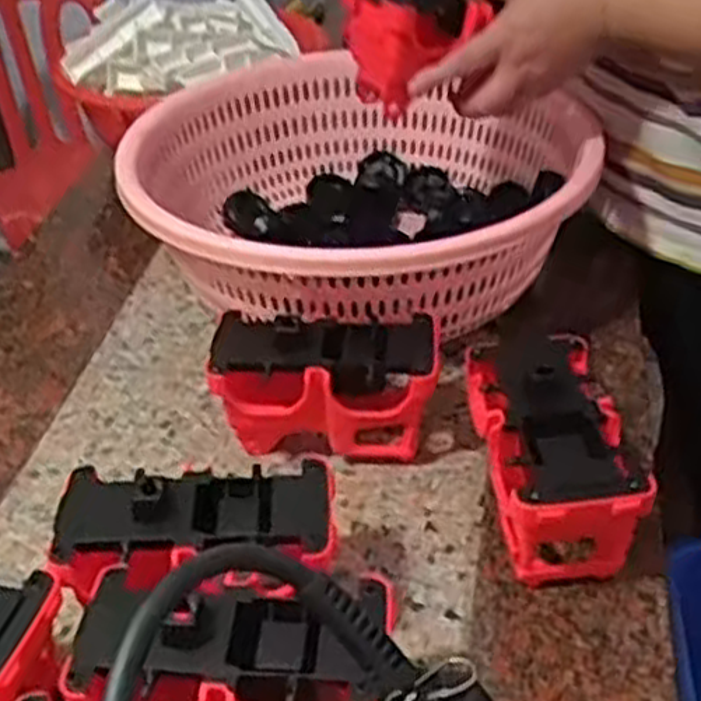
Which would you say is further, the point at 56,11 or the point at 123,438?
the point at 56,11

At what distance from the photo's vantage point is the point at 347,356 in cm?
67.4

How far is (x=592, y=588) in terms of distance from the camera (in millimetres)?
621

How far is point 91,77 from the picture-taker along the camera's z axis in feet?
3.449

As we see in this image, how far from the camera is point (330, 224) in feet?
3.213

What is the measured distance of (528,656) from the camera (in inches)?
23.12

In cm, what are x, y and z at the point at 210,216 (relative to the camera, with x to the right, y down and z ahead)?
(-13.5, -13.0, 97.9)

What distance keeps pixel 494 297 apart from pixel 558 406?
0.179m

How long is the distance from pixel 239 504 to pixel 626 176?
47.1 cm

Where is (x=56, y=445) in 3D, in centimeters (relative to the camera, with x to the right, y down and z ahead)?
(-21.9, 7.1, 75.8)

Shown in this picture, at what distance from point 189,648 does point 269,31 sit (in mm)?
838

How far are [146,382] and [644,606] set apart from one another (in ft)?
1.360

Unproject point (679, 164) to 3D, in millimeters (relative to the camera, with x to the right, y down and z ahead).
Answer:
(260, -147, 806)

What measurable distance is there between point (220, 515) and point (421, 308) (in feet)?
0.849

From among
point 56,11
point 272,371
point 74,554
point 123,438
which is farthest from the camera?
point 56,11

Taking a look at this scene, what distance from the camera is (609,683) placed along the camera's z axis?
1.877ft

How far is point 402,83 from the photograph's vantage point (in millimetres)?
730

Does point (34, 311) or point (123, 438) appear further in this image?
point (34, 311)

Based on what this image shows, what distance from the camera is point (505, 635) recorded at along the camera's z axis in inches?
23.62

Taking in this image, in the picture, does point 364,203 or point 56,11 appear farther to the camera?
point 56,11

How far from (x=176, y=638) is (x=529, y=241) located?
1.270ft

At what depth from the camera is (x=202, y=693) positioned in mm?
473

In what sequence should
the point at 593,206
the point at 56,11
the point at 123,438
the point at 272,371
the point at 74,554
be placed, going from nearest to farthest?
the point at 74,554, the point at 272,371, the point at 123,438, the point at 593,206, the point at 56,11
